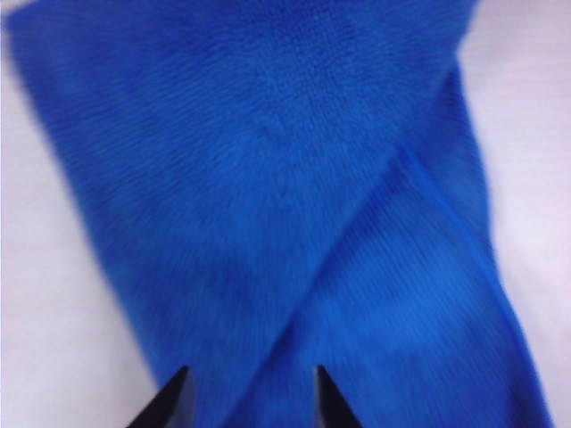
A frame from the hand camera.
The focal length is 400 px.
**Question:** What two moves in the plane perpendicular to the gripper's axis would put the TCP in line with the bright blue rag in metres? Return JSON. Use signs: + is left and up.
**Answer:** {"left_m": 0.000, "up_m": 0.022}

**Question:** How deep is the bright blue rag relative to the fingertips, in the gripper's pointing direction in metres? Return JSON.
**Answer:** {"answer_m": 0.071}

